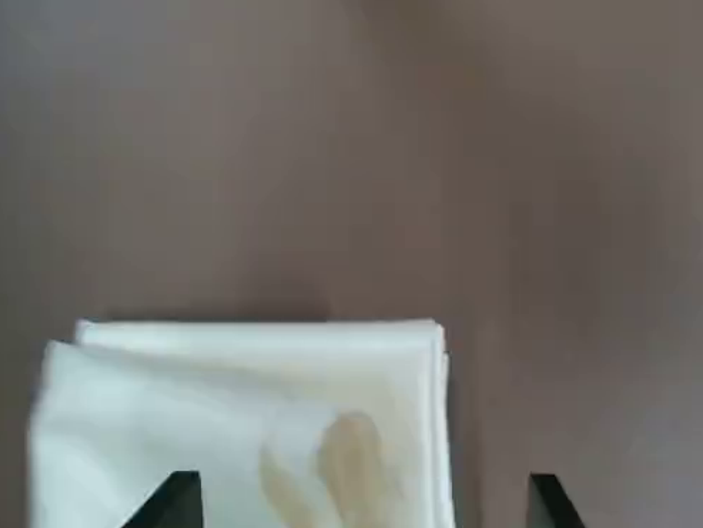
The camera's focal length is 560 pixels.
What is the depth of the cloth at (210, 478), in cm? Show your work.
True size ≈ 19.9 cm
Edge pixels: (32, 478), (449, 478)
Apparent size = 449 − 32 = 417 px
Distance = focal length × true size / apparent size = 560 × 19.9 / 417 = 26.7 cm
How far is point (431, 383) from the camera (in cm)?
29.2
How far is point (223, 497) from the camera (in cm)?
26.7
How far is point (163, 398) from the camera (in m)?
0.27
